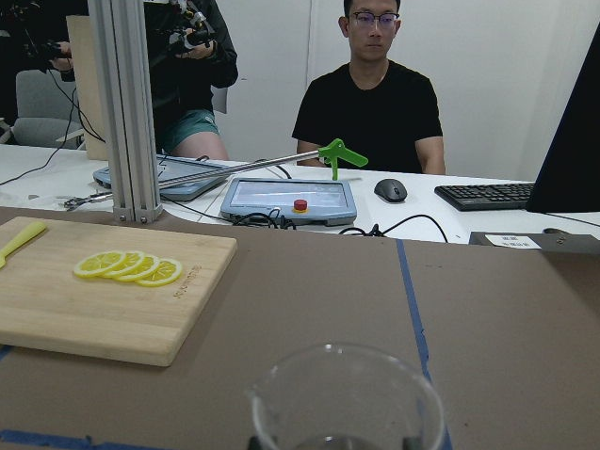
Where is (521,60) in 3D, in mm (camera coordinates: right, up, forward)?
(1181, 878, 2313)

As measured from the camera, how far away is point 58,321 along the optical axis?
425 millimetres

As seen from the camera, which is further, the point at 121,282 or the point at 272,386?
the point at 121,282

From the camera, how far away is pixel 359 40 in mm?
1388

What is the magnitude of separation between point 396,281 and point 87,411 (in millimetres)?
364

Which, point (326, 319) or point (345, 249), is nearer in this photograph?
point (326, 319)

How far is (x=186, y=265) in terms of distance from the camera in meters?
0.533

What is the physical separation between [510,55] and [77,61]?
2.106m

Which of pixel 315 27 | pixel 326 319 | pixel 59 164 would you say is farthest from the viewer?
pixel 315 27

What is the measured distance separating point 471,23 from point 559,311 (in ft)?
7.158

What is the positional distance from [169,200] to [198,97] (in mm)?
763

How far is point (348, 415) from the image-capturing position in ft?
0.874

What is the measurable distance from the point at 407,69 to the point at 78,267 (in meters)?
1.326

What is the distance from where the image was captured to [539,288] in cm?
55.3

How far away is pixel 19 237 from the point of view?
1.842ft

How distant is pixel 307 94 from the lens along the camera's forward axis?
1.564 m

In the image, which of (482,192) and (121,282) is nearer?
(121,282)

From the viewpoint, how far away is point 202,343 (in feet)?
1.416

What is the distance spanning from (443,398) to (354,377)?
0.468 ft

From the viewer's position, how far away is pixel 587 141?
64.3 centimetres

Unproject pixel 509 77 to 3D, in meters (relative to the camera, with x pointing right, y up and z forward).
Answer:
(1.133, 0.799, 2.350)

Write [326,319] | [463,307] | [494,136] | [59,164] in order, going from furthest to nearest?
[494,136] → [59,164] → [463,307] → [326,319]

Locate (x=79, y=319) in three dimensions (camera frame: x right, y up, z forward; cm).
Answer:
(-21.7, -9.3, 42.9)
